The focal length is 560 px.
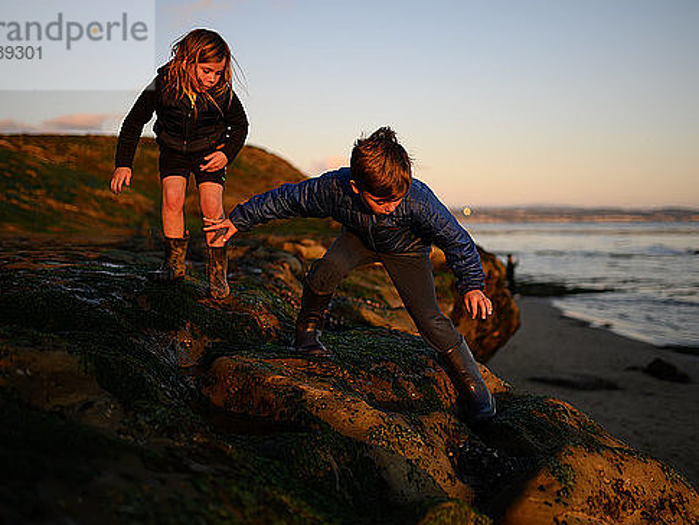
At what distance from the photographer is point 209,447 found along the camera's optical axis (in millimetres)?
2618

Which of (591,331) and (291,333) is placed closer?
(291,333)

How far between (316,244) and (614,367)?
24.0 ft

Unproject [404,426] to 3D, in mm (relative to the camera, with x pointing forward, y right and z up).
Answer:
(3606, 360, -1071)

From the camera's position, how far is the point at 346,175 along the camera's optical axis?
15.0 feet

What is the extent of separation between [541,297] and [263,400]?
23.4 meters

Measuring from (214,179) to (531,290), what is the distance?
2446 cm

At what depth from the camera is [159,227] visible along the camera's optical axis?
17.8 m

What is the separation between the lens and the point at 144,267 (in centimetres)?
711

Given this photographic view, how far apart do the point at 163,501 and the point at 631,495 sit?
10.4ft

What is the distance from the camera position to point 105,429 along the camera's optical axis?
2.53 m

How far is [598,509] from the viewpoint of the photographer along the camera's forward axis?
3.48 metres

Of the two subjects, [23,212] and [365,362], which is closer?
[365,362]

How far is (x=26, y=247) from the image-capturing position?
8.19m

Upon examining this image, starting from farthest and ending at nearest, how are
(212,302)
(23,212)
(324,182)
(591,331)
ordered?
(591,331), (23,212), (212,302), (324,182)

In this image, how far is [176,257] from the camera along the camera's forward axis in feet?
18.2

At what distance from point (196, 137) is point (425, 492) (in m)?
3.86

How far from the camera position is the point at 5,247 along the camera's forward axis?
8148 mm

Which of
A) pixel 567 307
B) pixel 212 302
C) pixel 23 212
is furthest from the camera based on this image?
pixel 567 307

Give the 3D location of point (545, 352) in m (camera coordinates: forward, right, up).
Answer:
(14.23, 5.11, -2.35)

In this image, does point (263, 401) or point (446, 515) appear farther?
point (263, 401)

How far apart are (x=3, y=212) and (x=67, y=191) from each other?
388 cm

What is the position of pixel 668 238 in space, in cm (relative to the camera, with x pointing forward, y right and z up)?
(7060, 4135, 309)
